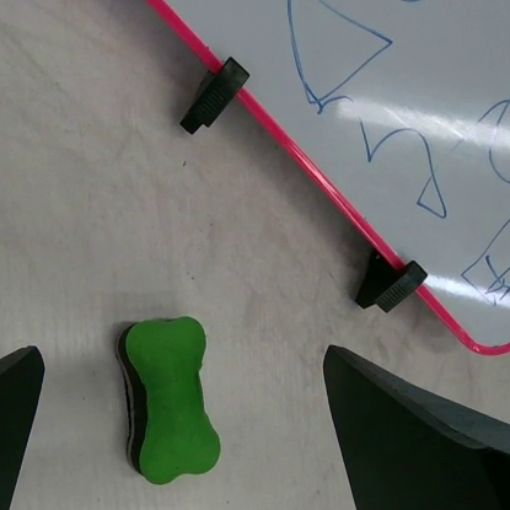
**Question:** Where should a text box go to avoid covering the green eraser, right or left?
**Answer:** right

**Question:** After a horizontal flip (left swapped with right), which half of the image would the part of the board at x=428, y=111 be in, right or left?
**Answer:** left

**Question:** To tow the board at x=428, y=111 further from the centre of the photo, which side of it should the rope be tied to, left or right?
**Answer:** right

